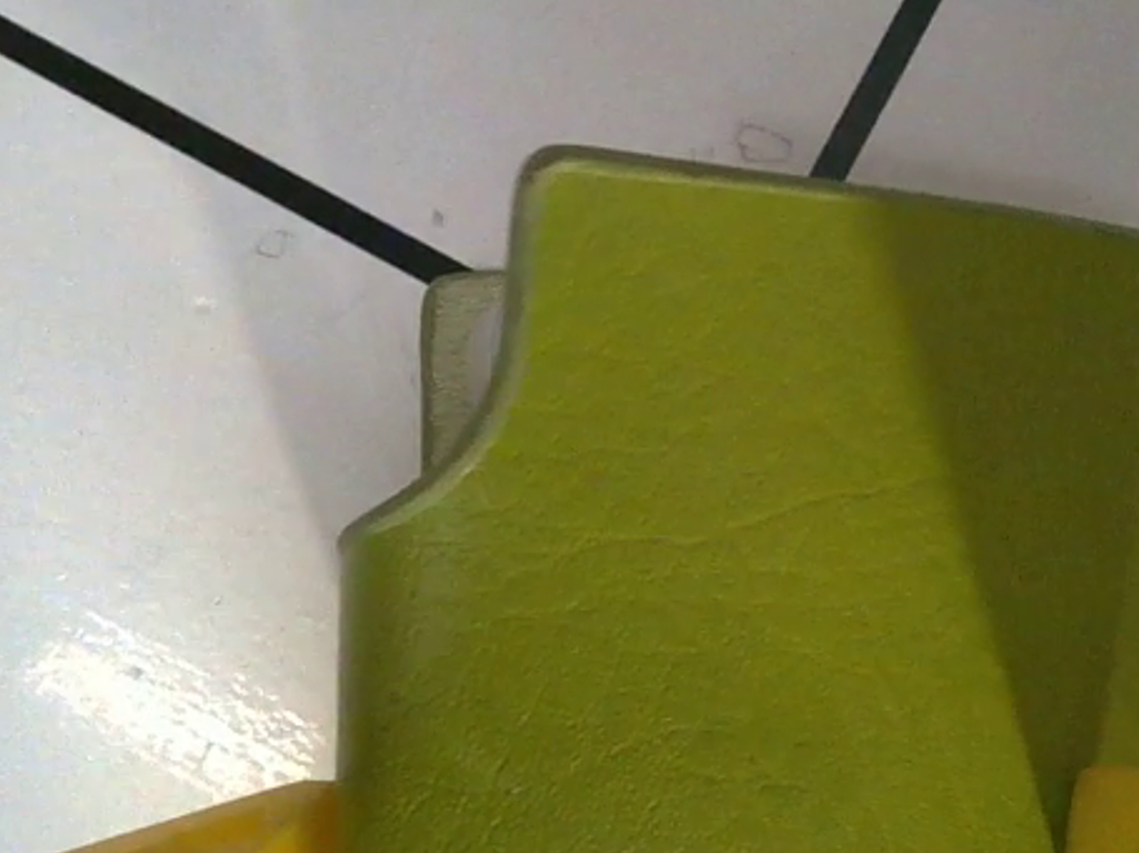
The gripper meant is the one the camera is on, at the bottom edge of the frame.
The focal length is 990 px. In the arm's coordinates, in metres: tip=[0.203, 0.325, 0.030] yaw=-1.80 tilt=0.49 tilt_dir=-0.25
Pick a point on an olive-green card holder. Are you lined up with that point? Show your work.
Olive-green card holder: at (767, 656)
Spot straight below the gripper: (712, 830)
Error right in the picture ~ 0.005 m
Error up in the picture ~ 0.017 m
Picture right, in the arm's axes = (cos(yaw), sin(yaw)) = (cos(-1.80), sin(-1.80)) = (-0.227, -0.974)
Picture up, in the arm's axes = (-sin(yaw), cos(yaw)) = (0.974, -0.227)
Move = error right * picture right + error up * picture up = 0.005 * (-0.227, -0.974) + 0.017 * (0.974, -0.227) = (0.015, -0.009) m
Goal = tip + move = (0.203, 0.325) + (0.015, -0.009) = (0.218, 0.316) m
Distance to move = sqrt(0.015**2 + (-0.009)**2) = 0.017 m
Lined up (within 0.02 m)? 0.017 < 0.02, so yes
